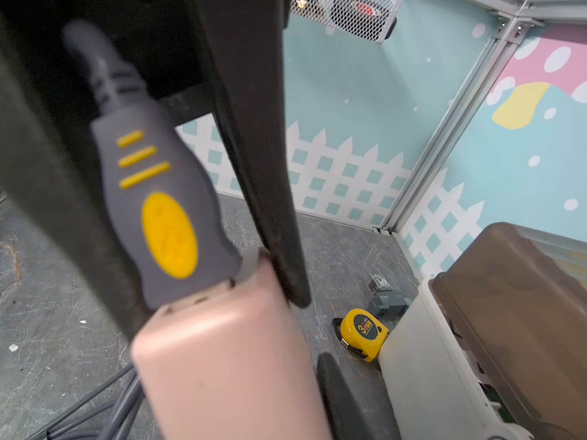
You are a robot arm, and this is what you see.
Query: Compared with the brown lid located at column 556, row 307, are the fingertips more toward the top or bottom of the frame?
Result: bottom
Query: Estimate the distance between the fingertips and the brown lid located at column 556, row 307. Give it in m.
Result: 0.217
